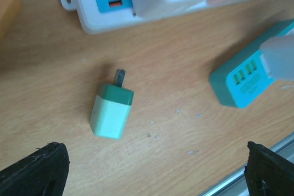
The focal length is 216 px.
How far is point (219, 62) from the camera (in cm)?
27.4
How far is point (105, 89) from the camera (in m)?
0.18
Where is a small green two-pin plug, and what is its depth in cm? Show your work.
Pixel: (112, 110)
Edges: (104, 136), (121, 70)
Span in the image = √((121 − 104)² + (136 − 70)²) = 68 px
Real span ≈ 6.0 cm
Distance = focal length × real span ÷ span in the image = 216 × 6.0 ÷ 68 = 19.1 cm
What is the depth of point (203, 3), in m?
0.23
